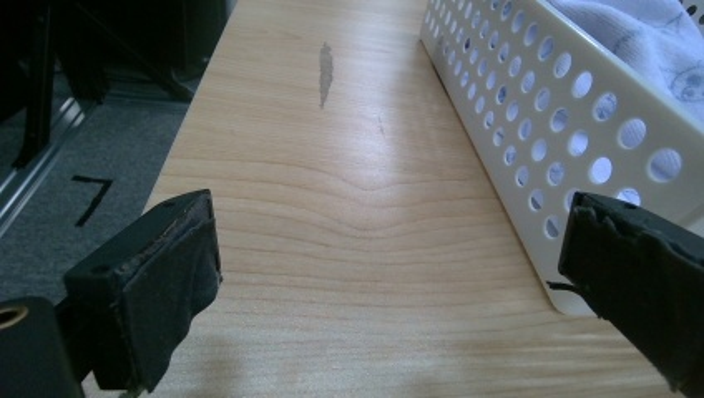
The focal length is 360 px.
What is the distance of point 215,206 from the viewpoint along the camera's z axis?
14.6cm

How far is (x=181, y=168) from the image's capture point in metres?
0.16

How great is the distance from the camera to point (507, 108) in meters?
0.17

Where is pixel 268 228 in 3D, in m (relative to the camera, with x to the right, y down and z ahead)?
(-0.033, 0.012, 0.143)

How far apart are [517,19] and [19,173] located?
1.15 metres

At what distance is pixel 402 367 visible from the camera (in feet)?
0.38

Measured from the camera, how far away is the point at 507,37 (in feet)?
0.58

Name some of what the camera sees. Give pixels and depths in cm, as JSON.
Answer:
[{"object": "basket wall", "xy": [532, 106], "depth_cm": 15.6}, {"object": "cloth", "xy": [648, 32], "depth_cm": 17.5}]

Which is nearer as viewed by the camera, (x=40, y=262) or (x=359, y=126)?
(x=359, y=126)

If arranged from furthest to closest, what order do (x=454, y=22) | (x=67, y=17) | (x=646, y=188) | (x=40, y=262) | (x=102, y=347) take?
(x=67, y=17) > (x=40, y=262) > (x=454, y=22) > (x=646, y=188) > (x=102, y=347)

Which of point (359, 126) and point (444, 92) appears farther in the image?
point (444, 92)

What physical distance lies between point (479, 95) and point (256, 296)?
0.16 m

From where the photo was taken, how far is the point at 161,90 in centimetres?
124.4

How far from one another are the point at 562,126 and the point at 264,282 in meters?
0.13

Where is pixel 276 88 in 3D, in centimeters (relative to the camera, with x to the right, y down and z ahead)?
(-4.4, -6.6, 21.5)

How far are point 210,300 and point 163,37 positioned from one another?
1.32m

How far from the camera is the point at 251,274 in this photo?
128mm

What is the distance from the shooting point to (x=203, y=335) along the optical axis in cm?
11.0
